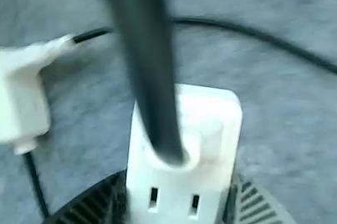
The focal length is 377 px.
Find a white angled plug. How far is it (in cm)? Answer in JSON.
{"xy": [12, 100], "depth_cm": 19.5}
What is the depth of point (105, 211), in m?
0.110
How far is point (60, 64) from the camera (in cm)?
21.2
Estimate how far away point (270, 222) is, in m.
0.101
